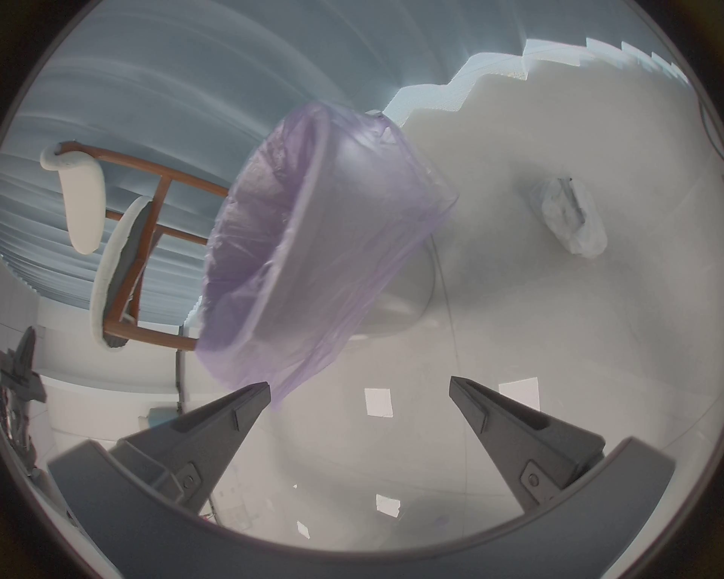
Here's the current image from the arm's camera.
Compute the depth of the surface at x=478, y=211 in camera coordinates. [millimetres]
248 mm
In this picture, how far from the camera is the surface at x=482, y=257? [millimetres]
237 mm
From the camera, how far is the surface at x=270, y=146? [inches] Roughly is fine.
7 in
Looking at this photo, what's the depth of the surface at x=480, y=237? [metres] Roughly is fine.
0.24 m
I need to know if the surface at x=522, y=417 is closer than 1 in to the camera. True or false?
false
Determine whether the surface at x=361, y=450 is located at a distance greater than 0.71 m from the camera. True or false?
false
